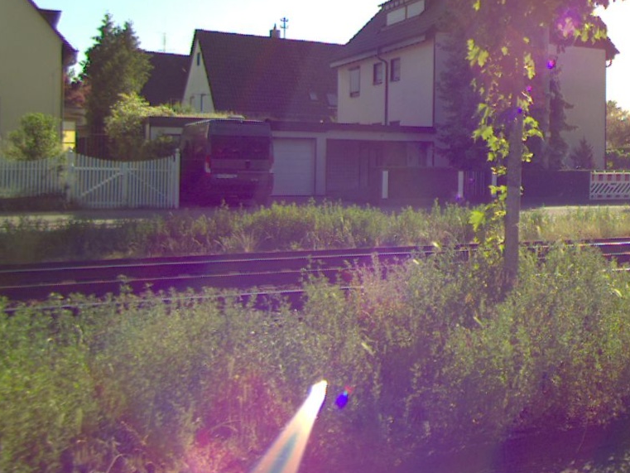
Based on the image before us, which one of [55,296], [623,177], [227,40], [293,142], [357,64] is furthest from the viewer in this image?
[227,40]

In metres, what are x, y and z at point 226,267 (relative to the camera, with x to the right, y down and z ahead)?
(-1.16, 0.38, 11.82)

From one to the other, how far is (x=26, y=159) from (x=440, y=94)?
46.4ft

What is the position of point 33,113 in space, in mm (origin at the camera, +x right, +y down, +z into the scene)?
(-8823, -3886, 28447)

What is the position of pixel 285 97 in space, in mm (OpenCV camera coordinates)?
(-1855, -8831, 54785)

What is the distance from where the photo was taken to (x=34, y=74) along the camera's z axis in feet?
93.0

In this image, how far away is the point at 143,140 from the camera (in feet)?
85.3

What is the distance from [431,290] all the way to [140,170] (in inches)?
762

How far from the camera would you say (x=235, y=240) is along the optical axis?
514 inches

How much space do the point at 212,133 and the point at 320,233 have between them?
11489mm

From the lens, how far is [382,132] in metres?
32.3

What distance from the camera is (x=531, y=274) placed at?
18.2 ft

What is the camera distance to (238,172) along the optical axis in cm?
2471

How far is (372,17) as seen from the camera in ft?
137

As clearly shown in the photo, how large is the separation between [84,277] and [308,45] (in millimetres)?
49366

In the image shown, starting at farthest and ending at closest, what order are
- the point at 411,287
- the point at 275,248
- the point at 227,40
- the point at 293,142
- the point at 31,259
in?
the point at 227,40 > the point at 293,142 > the point at 275,248 > the point at 31,259 > the point at 411,287

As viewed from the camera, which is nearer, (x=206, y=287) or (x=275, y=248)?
(x=206, y=287)

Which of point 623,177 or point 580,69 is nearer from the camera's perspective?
point 623,177

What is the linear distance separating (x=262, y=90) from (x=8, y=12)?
2741 cm

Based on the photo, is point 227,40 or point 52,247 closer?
point 52,247

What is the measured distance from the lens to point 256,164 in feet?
81.6

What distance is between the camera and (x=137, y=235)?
510 inches

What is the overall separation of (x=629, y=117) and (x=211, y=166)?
45.0 meters
